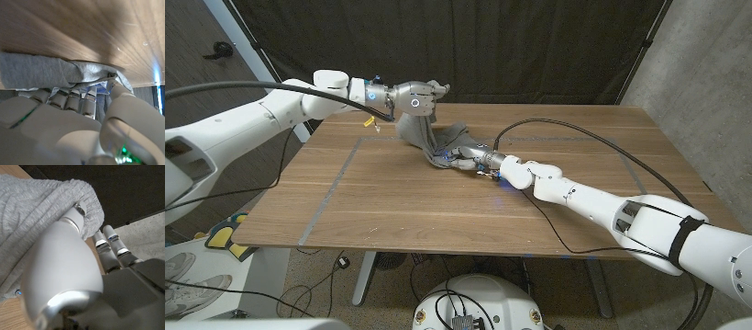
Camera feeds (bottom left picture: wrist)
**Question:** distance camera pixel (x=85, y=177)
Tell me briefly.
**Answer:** Pixel (x=85, y=177) appears at a camera distance of 45.8 centimetres.

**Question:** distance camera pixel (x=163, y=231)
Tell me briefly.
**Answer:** Pixel (x=163, y=231) appears at a camera distance of 92.2 centimetres.

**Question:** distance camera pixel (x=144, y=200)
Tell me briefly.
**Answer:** Pixel (x=144, y=200) appears at a camera distance of 68.6 centimetres.

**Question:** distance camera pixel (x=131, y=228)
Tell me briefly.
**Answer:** Pixel (x=131, y=228) appears at a camera distance of 103.3 centimetres.

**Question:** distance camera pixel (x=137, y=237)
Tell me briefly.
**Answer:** Pixel (x=137, y=237) appears at a camera distance of 99.6 centimetres.

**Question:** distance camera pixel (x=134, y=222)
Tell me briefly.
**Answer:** Pixel (x=134, y=222) appears at a camera distance of 94.4 centimetres.

